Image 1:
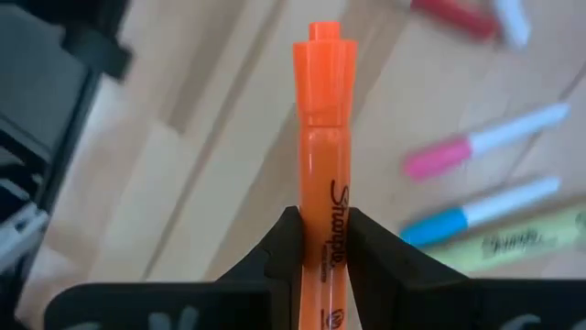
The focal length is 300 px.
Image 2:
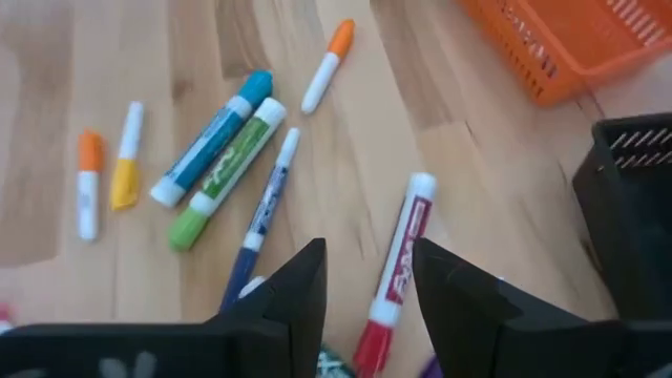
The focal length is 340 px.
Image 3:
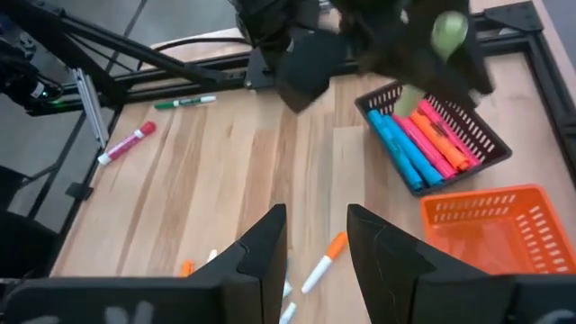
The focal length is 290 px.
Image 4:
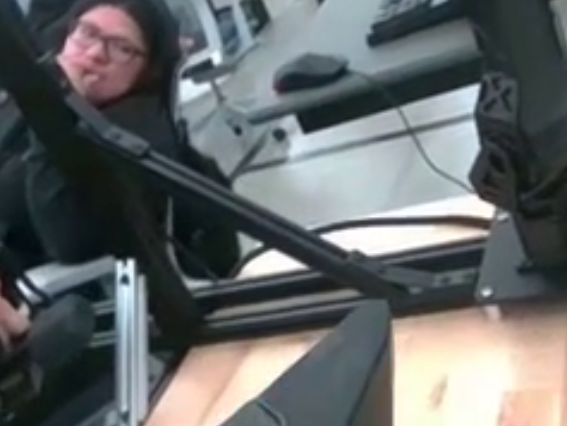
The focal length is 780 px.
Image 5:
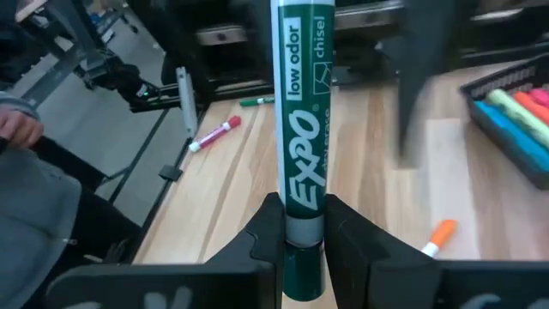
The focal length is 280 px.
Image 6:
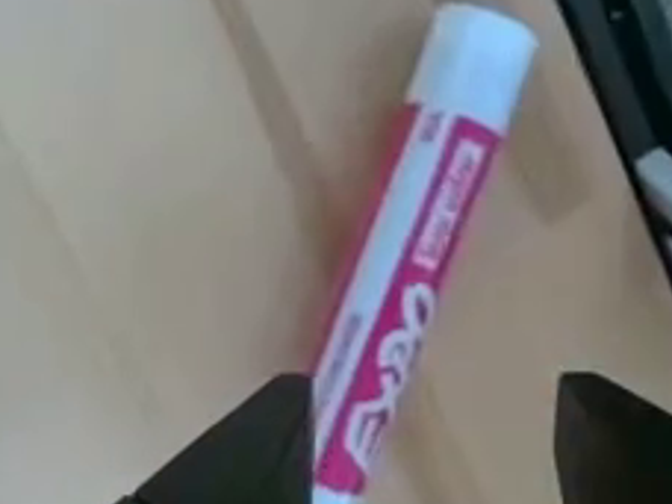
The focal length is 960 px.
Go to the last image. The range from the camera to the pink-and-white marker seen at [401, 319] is 15.5 cm.
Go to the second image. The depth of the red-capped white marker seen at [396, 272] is 19.8 cm.
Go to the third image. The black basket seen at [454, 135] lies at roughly 36.5 cm from the camera.
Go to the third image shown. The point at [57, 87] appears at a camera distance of 67.9 cm.
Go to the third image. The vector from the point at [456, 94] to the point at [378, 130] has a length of 19.8 cm.
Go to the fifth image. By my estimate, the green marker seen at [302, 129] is 8.1 cm from the camera.
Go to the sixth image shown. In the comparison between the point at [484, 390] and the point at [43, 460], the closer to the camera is the point at [43, 460].
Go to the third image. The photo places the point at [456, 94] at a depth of 18.2 cm.
